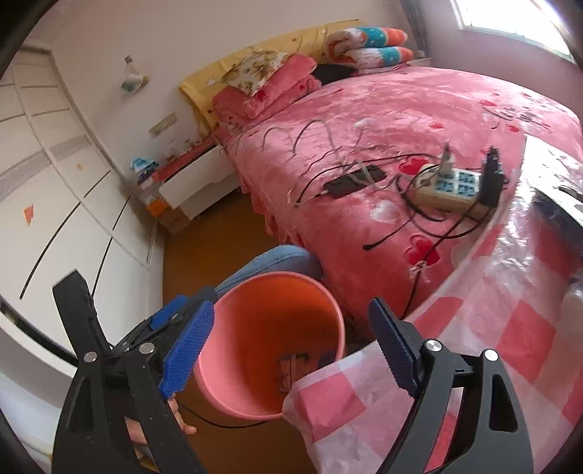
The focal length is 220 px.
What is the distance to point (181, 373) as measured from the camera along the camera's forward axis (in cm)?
6.7

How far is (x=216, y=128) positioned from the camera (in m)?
1.48

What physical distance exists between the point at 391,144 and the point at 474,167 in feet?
0.80

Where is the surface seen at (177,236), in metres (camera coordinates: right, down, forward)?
(-0.927, -0.037, 1.629)

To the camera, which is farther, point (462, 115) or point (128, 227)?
point (128, 227)

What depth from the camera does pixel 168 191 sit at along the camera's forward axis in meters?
1.28

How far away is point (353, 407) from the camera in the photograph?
0.12 metres

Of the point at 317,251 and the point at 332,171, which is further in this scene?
the point at 332,171

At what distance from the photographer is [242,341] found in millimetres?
372

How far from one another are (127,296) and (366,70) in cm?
220.8

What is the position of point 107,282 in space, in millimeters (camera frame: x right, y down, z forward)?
(-937, 208, 826)

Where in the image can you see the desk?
(510, 346)

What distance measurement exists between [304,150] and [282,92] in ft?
2.71

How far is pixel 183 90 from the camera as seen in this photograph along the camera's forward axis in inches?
50.74

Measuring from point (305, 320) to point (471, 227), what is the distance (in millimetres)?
332

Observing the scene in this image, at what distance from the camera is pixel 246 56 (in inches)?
43.69

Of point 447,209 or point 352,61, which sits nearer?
point 447,209

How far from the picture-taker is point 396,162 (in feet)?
1.52
